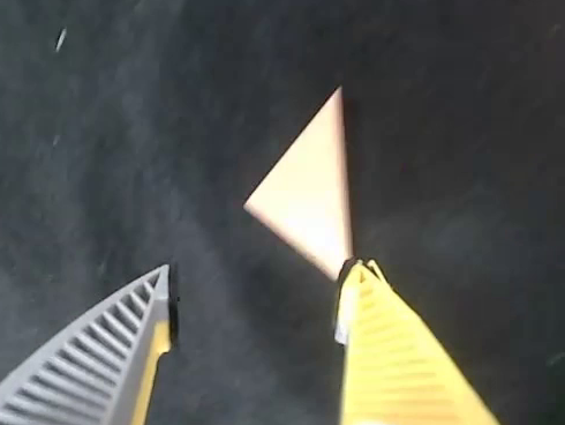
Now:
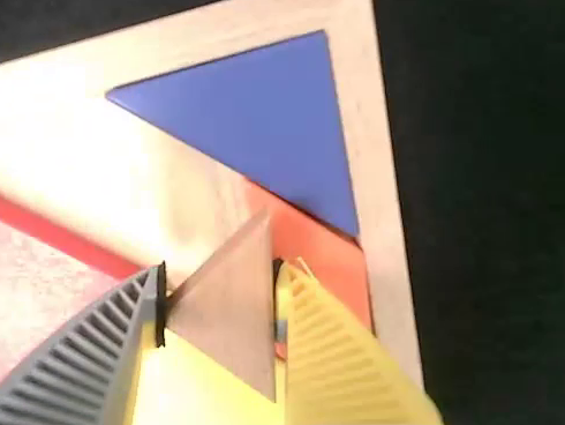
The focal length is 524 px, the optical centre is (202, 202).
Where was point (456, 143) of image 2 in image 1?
out of view
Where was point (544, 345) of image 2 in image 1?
out of view
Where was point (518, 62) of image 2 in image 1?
out of view
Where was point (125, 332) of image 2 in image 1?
on the gripper
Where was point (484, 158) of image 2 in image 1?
out of view
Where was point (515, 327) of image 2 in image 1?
out of view
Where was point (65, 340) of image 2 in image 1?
on the gripper
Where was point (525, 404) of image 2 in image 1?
out of view
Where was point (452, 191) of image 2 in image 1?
out of view
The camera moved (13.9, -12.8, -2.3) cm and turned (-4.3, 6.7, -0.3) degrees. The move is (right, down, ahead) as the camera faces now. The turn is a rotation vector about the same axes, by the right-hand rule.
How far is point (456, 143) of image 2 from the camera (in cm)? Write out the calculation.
Same point in image 1: out of view, so can't triangulate
Depth by eye ≈ 11.7 cm
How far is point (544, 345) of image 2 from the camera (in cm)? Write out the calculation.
Same point in image 1: out of view, so can't triangulate
Depth by eye ≈ 13.8 cm
